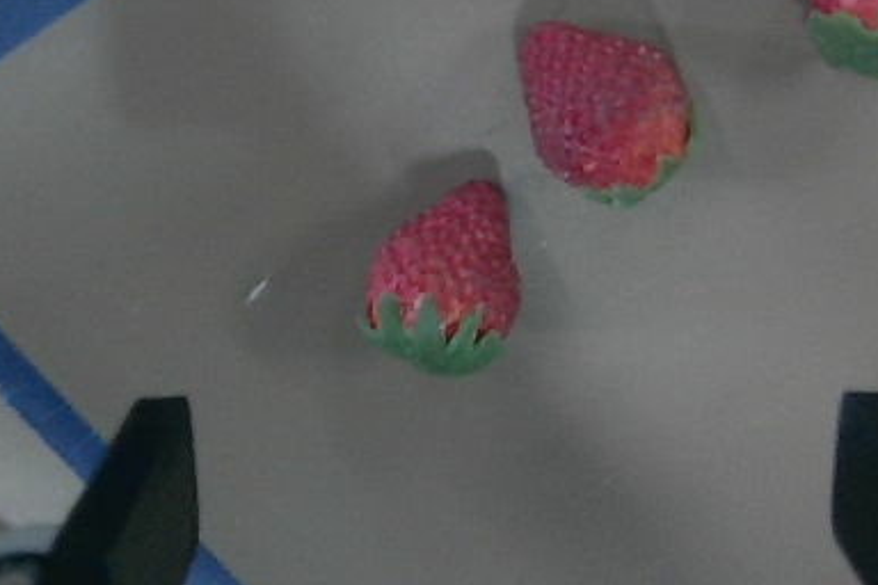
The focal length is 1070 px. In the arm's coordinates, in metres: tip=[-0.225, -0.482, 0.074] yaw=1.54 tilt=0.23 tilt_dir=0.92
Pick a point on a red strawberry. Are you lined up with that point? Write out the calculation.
Red strawberry: pixel (609, 106)
Where the gripper would land: (455, 285)
Error right in the picture ≈ 0.030 m
Error up in the picture ≈ 0.033 m
Picture right, in the arm's axes = (cos(yaw), sin(yaw)) = (cos(1.54), sin(1.54)) = (0.031, 1.000)
Picture up, in the arm's axes = (-sin(yaw), cos(yaw)) = (-1.000, 0.031)
Move = error right × picture right + error up × picture up = 0.030 × (0.031, 1.000) + 0.033 × (-1.000, 0.031) = (-0.032, 0.031) m
Target = tip + move = (-0.225, -0.482) + (-0.032, 0.031) = (-0.257, -0.451) m
Distance to move = √((-0.032)² + 0.031²) = 0.045 m
Lined up (within 0.02 m)? 0.045 ≥ 0.02, so no
